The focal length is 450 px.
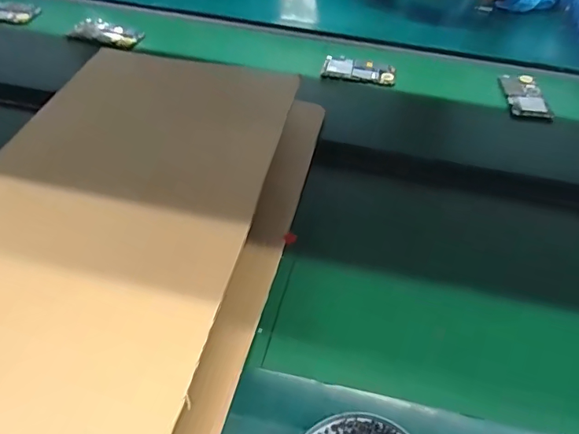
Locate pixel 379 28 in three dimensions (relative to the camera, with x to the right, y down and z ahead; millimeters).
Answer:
(226, -469, 1117)

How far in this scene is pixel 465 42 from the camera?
38.64 inches

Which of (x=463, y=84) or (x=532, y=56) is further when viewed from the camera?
(x=532, y=56)

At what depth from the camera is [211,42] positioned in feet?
2.783

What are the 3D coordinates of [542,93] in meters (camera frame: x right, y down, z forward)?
(0.421, -0.204, 0.722)

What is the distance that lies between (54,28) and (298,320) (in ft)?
2.441

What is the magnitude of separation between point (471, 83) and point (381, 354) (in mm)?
514

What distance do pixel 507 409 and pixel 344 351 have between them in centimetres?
15.4

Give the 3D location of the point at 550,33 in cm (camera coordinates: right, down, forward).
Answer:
(58.0, -40.8, 96.6)

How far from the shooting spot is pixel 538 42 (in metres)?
0.963

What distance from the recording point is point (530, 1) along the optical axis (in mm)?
931

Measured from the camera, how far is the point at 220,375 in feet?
1.311

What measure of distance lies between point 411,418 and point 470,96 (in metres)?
0.543

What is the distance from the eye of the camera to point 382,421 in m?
0.359

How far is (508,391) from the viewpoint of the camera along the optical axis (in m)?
0.391

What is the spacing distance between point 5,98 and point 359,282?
130.1 centimetres

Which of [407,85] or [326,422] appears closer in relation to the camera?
[326,422]

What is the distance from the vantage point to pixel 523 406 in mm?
379

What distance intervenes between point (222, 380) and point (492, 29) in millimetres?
983

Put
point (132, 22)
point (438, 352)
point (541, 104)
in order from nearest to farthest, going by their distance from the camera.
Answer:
point (438, 352) < point (541, 104) < point (132, 22)

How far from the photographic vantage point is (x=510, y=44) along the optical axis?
3.182ft

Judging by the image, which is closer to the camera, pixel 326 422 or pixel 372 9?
pixel 326 422

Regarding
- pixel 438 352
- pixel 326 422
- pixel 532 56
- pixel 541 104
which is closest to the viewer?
pixel 326 422
